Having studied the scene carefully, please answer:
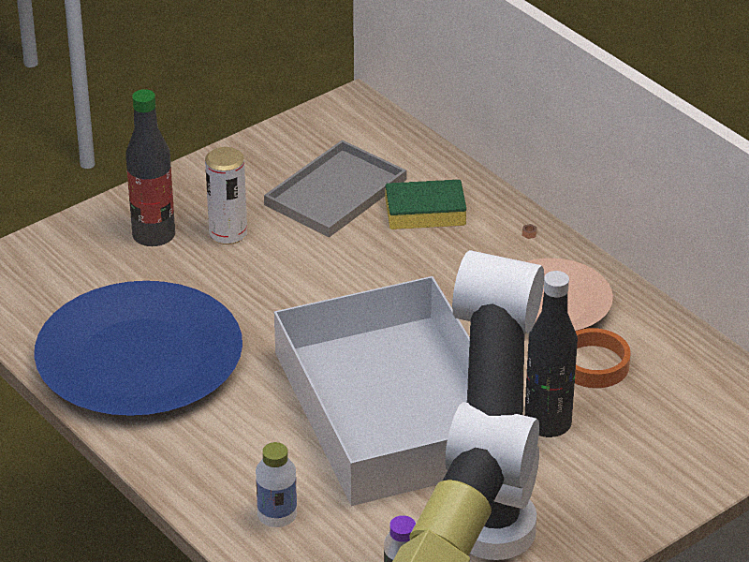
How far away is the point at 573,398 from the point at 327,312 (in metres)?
0.348

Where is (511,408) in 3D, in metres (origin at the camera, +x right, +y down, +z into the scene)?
(0.145, 0.135, 2.516)

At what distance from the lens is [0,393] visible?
4052mm

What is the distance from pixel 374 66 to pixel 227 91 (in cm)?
124.3

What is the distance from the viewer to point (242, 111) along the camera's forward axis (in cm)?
470.9

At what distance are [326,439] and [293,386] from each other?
13.4cm

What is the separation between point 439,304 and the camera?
10.191 ft

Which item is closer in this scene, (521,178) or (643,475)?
(643,475)

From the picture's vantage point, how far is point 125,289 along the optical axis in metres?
3.177

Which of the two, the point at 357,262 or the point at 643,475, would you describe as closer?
the point at 643,475

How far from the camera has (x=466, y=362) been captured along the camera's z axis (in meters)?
3.045

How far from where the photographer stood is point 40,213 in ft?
14.601

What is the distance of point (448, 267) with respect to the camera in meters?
3.246

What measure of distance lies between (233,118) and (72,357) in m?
1.660

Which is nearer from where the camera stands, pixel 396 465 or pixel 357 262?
pixel 396 465

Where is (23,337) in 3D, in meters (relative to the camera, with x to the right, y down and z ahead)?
(-0.462, 0.075, 3.130)

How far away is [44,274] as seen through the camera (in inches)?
127.32
